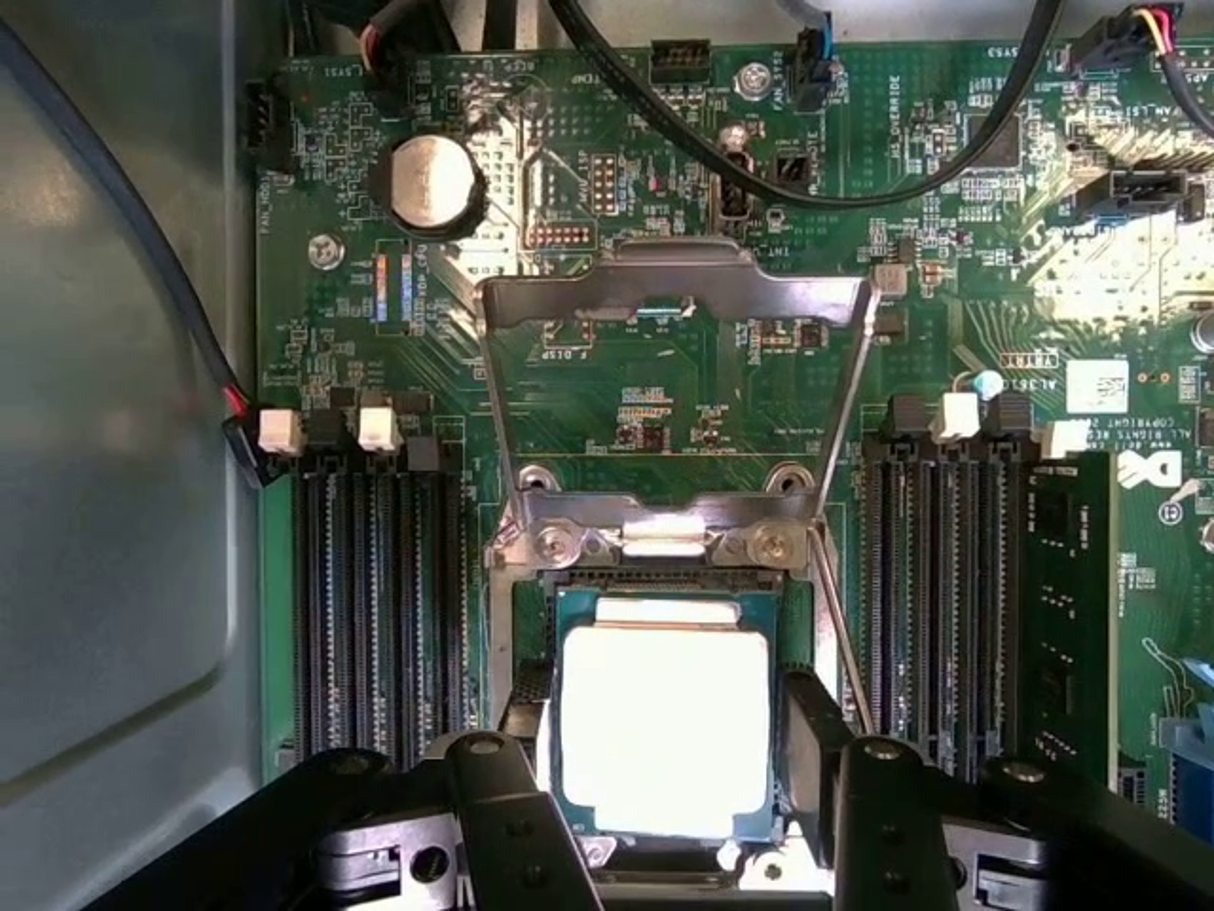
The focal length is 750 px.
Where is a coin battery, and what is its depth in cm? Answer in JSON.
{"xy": [433, 185], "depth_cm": 16.0}
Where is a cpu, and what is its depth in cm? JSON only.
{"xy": [662, 729], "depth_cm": 15.3}
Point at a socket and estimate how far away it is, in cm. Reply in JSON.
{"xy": [655, 547], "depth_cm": 15.7}
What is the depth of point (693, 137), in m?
0.14
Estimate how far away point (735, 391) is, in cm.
16.3
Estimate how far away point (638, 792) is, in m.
0.15
